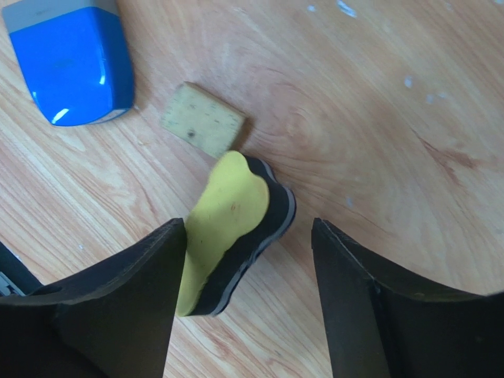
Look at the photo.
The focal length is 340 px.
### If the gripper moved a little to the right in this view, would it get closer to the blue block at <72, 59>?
no

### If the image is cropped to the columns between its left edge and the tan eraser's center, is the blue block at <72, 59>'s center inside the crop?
yes

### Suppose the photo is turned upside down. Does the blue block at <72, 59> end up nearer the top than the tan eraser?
no

